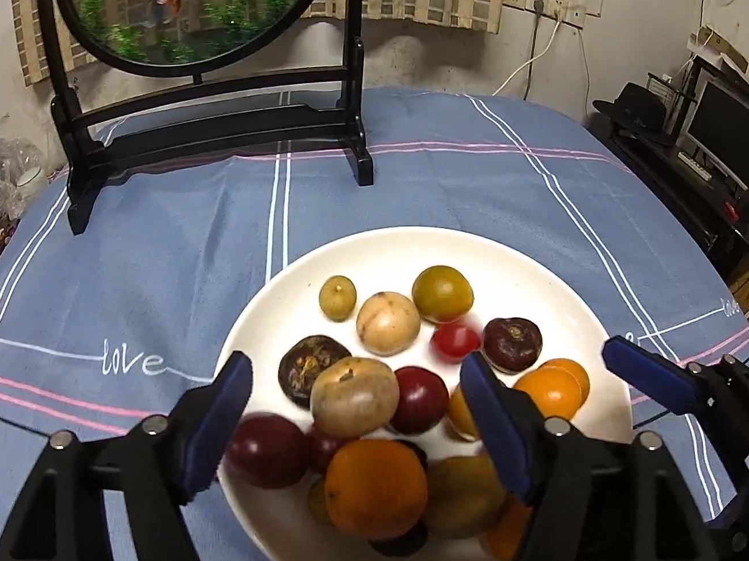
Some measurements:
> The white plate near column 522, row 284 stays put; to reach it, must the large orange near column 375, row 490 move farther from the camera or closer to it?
farther
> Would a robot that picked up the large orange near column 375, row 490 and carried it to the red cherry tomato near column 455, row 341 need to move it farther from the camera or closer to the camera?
farther
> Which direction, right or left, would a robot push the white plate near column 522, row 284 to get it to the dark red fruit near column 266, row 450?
left
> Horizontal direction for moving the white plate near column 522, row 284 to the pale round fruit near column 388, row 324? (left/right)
left
